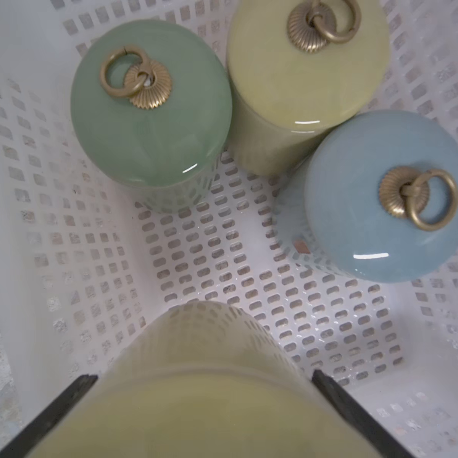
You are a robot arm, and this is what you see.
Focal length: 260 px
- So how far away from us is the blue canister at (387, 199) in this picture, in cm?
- About 11.7 centimetres from the camera.
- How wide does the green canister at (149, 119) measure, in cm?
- Around 7.8 centimetres across.
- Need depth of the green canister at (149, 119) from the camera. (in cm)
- It's 11.8 centimetres away.
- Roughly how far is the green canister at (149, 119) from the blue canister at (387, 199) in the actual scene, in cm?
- Roughly 11.4 centimetres.
